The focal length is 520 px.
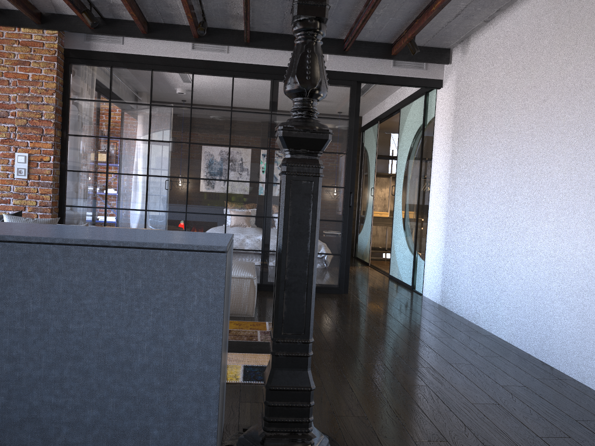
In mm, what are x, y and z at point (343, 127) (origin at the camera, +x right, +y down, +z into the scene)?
(503, -1092, 5686)

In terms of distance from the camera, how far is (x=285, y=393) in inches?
76.9

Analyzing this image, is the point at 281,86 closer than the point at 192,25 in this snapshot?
No

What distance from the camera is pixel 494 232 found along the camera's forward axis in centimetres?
434

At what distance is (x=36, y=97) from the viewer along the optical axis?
519cm

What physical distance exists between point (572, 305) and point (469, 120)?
7.52 feet

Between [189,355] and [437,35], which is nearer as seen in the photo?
[189,355]

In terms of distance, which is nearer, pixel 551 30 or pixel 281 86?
pixel 551 30

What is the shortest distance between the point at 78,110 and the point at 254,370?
12.5ft

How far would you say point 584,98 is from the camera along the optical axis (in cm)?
325

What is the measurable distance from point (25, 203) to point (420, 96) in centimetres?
467

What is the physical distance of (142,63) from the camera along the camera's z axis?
17.8 ft

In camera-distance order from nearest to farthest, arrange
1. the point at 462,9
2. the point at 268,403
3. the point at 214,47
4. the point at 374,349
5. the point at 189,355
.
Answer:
the point at 189,355, the point at 268,403, the point at 374,349, the point at 462,9, the point at 214,47

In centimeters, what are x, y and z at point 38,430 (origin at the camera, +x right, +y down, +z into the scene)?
(-81, 64, 161)

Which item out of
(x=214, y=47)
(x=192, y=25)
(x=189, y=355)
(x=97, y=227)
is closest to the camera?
(x=189, y=355)

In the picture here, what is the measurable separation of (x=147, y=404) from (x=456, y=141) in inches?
174

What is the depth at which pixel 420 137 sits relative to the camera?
6.37 meters

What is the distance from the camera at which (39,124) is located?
520 cm

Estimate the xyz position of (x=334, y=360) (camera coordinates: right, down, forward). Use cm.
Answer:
(24, 86, 330)

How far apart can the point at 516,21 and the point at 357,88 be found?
1.92 m

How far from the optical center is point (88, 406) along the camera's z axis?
1.63 meters

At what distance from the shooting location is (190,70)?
549cm

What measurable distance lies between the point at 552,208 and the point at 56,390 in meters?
3.21
